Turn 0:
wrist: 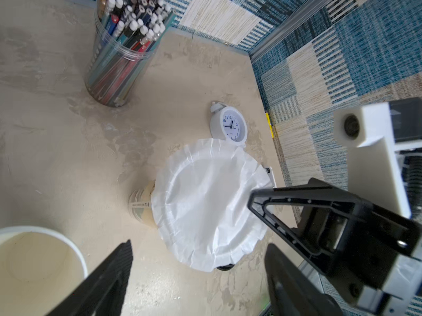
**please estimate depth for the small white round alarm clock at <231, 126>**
494mm

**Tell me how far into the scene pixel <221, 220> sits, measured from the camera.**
166mm

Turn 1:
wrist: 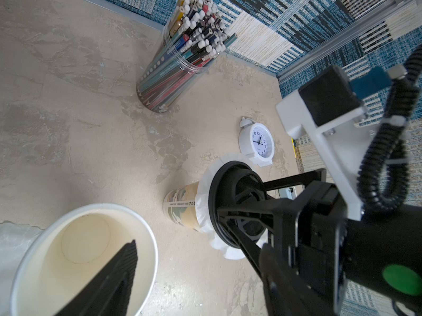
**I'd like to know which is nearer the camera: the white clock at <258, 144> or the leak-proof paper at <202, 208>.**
the leak-proof paper

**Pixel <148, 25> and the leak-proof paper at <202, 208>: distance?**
419mm

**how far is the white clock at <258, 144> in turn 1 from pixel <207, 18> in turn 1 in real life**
345mm

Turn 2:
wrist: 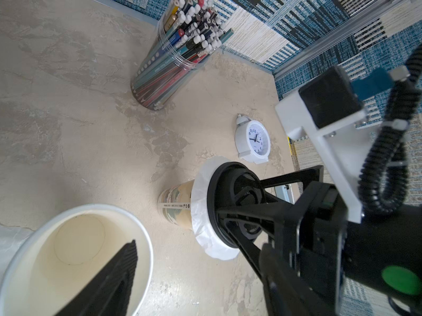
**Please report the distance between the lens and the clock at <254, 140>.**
508mm

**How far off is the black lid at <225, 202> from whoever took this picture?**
190mm

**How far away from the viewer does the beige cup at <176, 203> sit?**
266mm

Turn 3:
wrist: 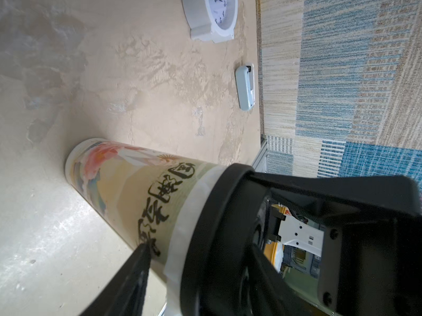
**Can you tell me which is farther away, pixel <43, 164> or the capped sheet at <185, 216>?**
pixel <43, 164>

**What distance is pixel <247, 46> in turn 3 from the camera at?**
413mm

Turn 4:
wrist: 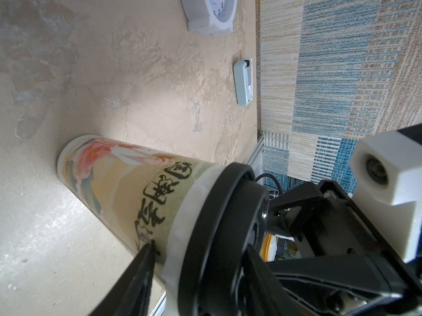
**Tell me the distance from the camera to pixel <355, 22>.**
419mm

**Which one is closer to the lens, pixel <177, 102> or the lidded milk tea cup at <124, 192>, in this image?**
the lidded milk tea cup at <124, 192>

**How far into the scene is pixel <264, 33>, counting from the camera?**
513mm

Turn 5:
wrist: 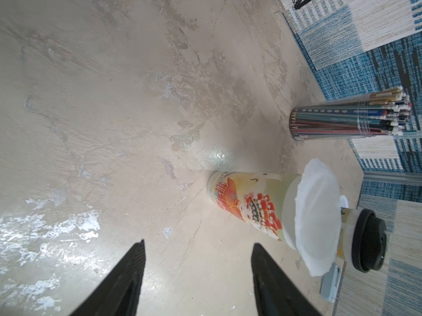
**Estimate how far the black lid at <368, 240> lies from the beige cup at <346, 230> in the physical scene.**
25mm

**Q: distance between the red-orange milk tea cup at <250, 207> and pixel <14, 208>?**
262mm

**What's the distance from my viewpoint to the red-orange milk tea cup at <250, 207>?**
228mm

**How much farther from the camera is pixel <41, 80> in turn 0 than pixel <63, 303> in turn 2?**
98mm

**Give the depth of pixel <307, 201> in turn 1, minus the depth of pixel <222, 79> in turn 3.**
-223mm

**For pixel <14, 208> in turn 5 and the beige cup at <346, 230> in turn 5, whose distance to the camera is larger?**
the beige cup at <346, 230> in turn 5

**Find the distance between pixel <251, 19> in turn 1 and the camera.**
477mm

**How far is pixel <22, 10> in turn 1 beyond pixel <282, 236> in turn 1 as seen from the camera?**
130mm

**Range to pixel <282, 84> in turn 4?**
572mm

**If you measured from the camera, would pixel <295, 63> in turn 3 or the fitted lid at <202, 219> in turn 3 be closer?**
the fitted lid at <202, 219> in turn 3

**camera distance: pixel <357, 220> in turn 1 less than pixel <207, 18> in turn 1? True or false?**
true

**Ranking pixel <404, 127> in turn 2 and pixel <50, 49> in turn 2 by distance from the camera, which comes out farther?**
pixel <50, 49> in turn 2

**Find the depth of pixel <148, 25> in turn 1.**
397mm

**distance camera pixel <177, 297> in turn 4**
84mm

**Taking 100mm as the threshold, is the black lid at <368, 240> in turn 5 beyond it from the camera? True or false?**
true

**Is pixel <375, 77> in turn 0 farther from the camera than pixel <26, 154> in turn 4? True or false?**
true

